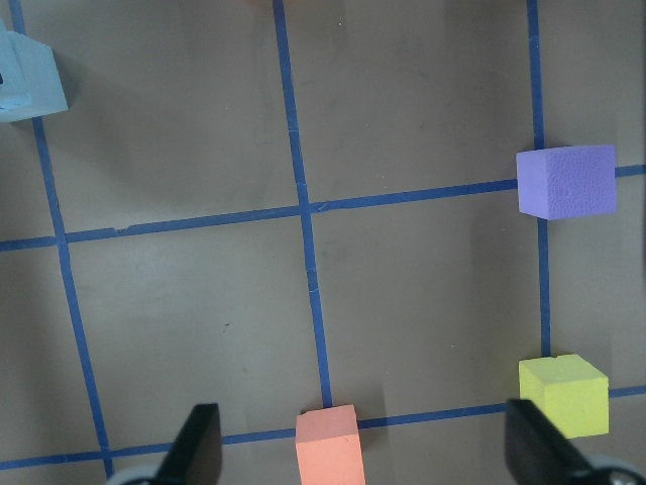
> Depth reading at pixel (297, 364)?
0.491 meters.
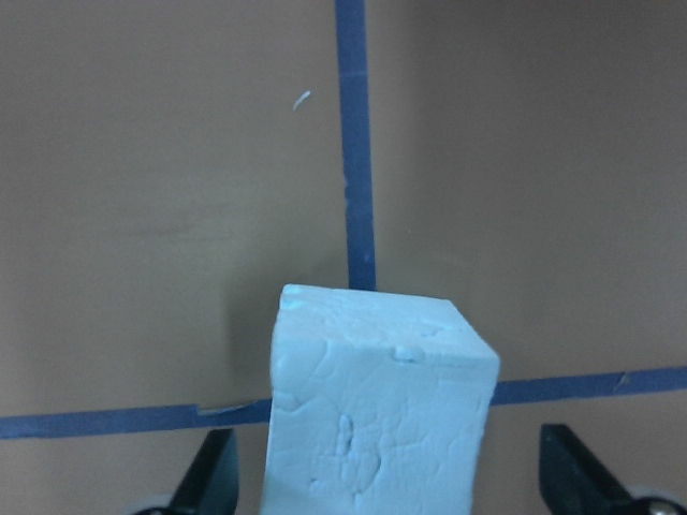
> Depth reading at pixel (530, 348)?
0.191 meters.
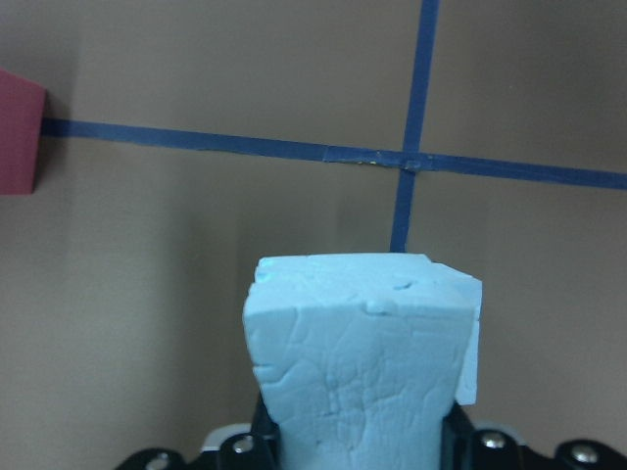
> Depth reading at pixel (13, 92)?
0.224 meters.
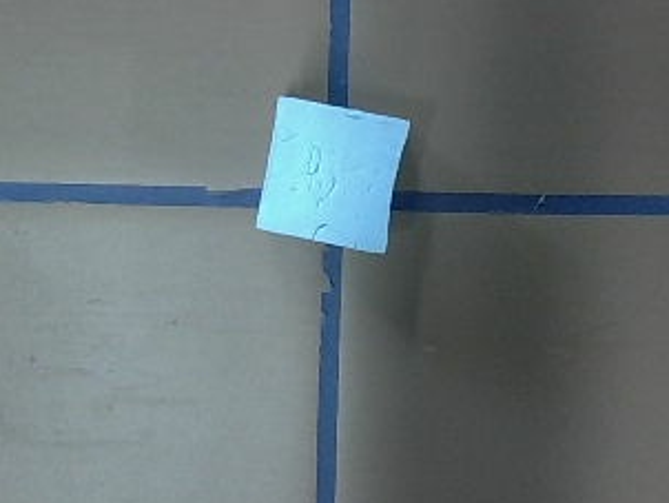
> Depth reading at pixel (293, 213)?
0.449 meters.
